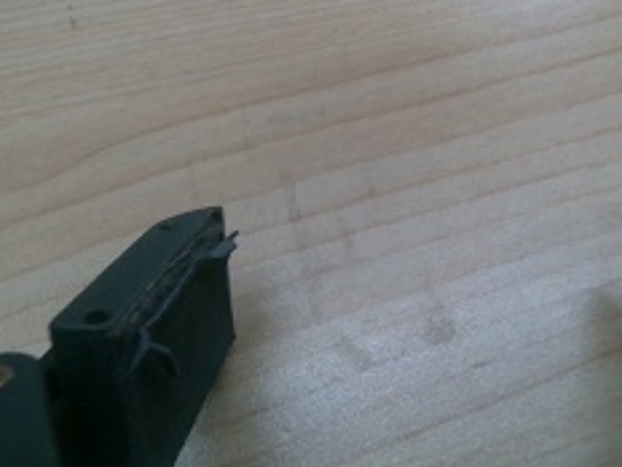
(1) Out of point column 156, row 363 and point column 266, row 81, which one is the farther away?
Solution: point column 266, row 81
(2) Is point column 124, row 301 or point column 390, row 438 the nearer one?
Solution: point column 124, row 301
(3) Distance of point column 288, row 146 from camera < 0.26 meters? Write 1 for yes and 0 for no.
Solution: 1
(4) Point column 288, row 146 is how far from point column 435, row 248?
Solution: ~0.039 meters
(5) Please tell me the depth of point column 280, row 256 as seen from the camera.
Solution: ~0.116 meters
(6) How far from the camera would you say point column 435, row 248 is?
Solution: ~0.114 meters
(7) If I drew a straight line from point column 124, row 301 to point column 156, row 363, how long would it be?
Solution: ~0.008 meters
